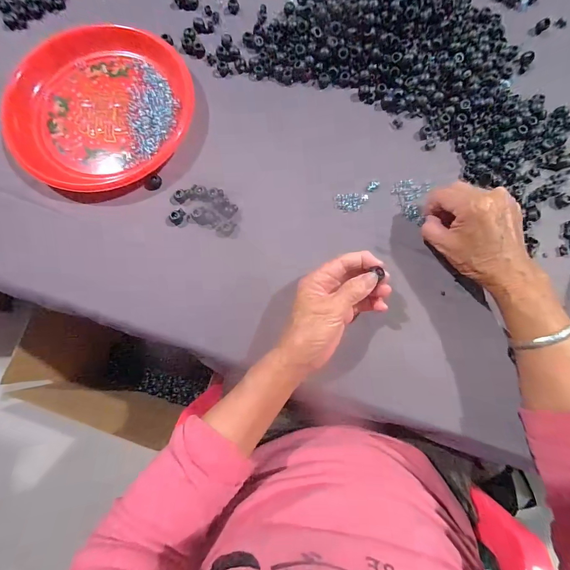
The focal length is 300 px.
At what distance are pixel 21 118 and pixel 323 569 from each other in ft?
1.79

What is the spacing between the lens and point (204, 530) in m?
0.28

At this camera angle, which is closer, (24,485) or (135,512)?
(135,512)

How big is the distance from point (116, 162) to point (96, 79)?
12.4cm

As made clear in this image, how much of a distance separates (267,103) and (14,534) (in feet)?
3.98

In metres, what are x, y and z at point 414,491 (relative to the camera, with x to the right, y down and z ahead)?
(0.138, 0.221, 0.321)

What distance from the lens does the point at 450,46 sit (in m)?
0.38

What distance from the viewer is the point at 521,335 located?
0.28 metres

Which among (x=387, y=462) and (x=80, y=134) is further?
(x=80, y=134)

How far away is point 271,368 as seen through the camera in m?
0.29

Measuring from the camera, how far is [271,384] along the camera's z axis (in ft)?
0.94

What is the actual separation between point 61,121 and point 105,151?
0.07 m

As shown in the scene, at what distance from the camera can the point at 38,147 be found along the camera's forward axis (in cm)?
37.2

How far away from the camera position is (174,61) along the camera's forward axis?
1.255 feet

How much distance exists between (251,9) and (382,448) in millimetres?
597

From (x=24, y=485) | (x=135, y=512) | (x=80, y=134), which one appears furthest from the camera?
(x=24, y=485)

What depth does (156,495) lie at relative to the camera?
27.6cm

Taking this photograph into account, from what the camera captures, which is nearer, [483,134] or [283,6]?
[483,134]

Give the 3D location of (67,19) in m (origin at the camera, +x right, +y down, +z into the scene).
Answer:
(-0.295, -0.360, 0.411)

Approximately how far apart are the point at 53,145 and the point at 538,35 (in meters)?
0.66

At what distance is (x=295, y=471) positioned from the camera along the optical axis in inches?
13.26

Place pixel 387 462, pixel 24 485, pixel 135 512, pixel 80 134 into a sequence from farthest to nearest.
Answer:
pixel 24 485 → pixel 80 134 → pixel 387 462 → pixel 135 512

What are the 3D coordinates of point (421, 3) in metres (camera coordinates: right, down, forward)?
(0.164, -0.338, 0.363)
